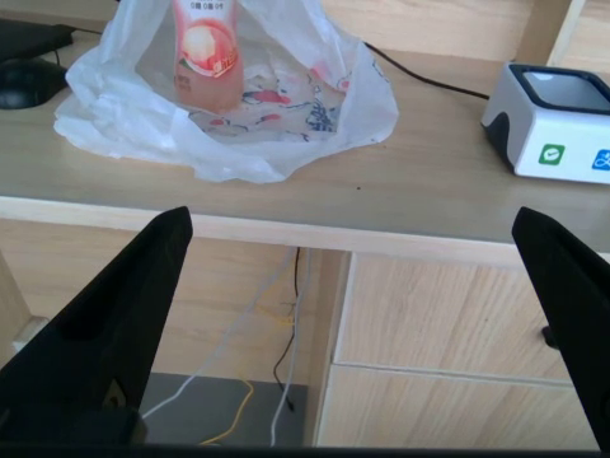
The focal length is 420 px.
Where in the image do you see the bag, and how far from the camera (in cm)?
(287, 115), 37.0 cm

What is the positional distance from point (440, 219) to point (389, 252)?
0.148 ft

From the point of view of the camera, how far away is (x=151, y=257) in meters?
0.100

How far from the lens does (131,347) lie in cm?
8.6

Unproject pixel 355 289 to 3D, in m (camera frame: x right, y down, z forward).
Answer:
(0.038, 0.046, 0.312)

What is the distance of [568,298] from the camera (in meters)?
0.096

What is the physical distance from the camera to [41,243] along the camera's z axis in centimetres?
94.9

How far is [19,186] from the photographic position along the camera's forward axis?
0.300m

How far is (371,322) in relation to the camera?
332 millimetres

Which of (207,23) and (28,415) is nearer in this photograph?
(28,415)

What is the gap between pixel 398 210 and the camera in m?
0.298

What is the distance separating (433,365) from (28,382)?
0.343 meters

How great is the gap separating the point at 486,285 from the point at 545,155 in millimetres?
124

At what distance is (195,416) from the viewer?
1081 mm

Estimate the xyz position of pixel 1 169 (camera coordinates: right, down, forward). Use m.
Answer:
(-0.223, -0.043, 0.316)

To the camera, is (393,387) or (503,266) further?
(393,387)

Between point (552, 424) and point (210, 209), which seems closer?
point (210, 209)

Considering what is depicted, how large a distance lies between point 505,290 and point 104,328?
0.954 ft
